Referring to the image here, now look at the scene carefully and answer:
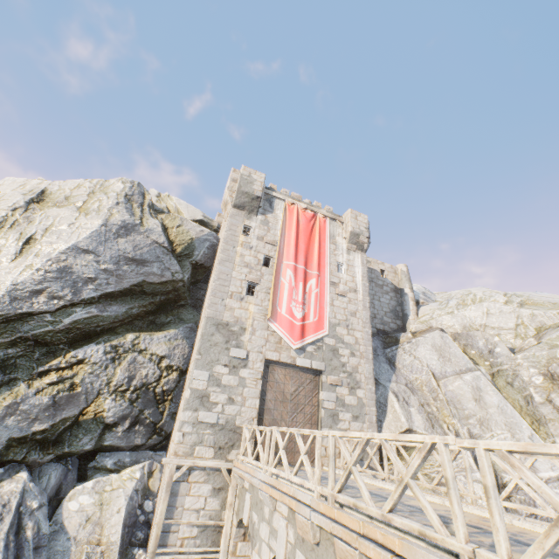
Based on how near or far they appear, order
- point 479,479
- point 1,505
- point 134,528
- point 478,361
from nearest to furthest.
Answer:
point 1,505 < point 134,528 < point 479,479 < point 478,361

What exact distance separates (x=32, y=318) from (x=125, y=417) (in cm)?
489

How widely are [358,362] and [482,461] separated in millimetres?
11997

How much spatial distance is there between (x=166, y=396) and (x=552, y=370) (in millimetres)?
20404

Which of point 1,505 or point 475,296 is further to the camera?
point 475,296

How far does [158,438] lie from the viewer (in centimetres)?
1132

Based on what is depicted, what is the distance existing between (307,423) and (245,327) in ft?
16.5

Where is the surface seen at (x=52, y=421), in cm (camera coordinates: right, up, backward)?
(-755, -473, -930)

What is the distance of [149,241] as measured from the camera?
13.7 meters

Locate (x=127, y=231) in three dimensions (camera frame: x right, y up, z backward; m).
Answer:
(-7.10, 2.26, -13.02)

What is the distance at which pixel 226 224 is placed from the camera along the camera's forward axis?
1542 cm

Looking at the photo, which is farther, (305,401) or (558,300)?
(558,300)

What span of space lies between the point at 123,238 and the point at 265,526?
12.1m

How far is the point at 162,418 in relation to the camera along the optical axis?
11602 millimetres

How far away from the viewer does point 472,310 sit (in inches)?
794

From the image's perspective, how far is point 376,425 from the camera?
1337cm

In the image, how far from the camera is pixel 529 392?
1573 cm

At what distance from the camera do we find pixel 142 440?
431 inches

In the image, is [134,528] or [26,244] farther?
[26,244]

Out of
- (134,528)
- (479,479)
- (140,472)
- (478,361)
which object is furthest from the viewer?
(478,361)

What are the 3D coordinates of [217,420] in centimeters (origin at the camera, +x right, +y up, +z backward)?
(-241, -545, -1080)

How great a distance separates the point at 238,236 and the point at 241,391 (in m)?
7.70

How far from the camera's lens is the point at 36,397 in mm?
9172
